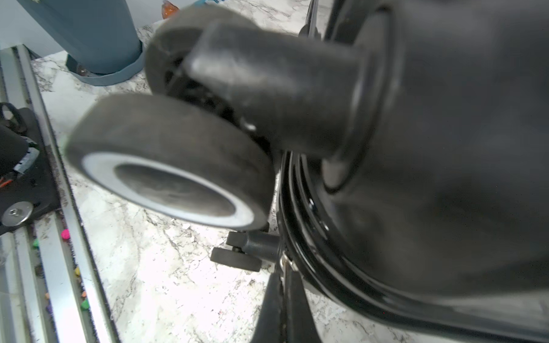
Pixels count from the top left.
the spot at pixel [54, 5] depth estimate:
11.2 inches.
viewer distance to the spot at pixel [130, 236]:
10.0 inches.
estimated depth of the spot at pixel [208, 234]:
10.1 inches.
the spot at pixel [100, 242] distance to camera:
9.9 inches.
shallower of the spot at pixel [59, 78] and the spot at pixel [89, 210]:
The spot at pixel [89, 210].
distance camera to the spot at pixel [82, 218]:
10.4 inches.
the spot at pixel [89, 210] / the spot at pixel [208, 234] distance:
6.4 inches.
